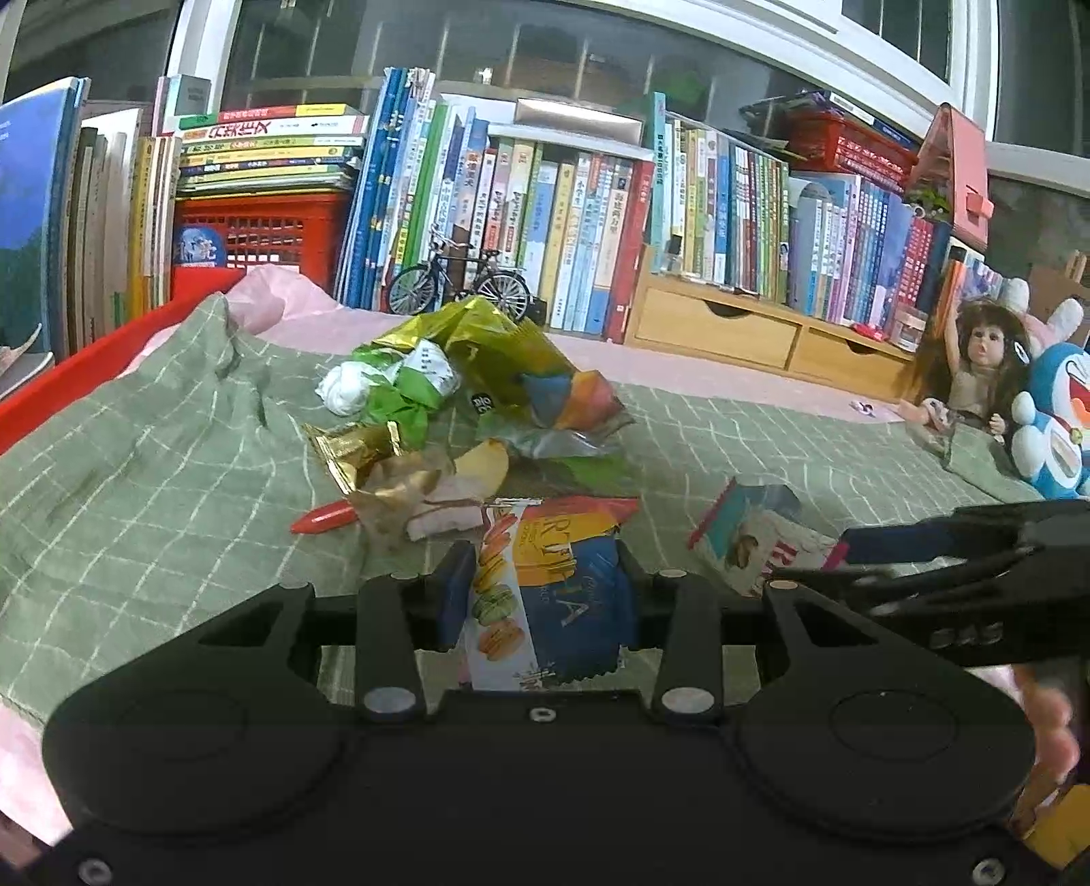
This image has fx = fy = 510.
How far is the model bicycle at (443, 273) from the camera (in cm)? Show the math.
Real size ≈ 14.5 cm
Opposite edges: (401, 271), (522, 278)
Apparent size = √((522 − 401)² + (278 − 271)²) = 121 px
Distance from the camera = focal length × real size / apparent size = 510 × 14.5 / 121 = 61.1 cm
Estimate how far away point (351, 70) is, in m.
0.671
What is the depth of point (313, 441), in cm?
22.1
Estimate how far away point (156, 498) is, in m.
0.206
